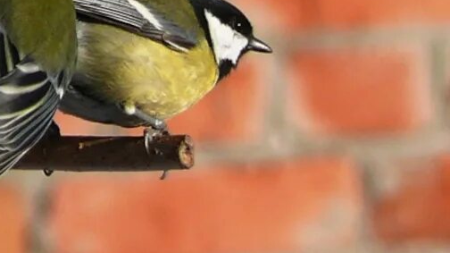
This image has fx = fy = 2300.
Q1. Find the distance between the surface at <224, 231> and the camera. Use centimeters. Round it.
A1. 183 centimetres.

Q2. How far is the red brick at <206, 213> from where the picture was taken in centimeters? Round it.
A2. 183 centimetres.

Q3. What's the camera depth reading for the surface at <12, 191> in centimeters? Round it.
A3. 179 centimetres.

Q4. is the camera less than 81 centimetres away from the surface at <411, 49>
True or false?
A4. False.

Q5. does the camera sit more than 80 centimetres from the surface at <349, 88>
True or false?
A5. True.

Q6. Q: distance between the surface at <349, 88> and the red brick at <206, 213> in centimeters? Round it.
A6. 15 centimetres.

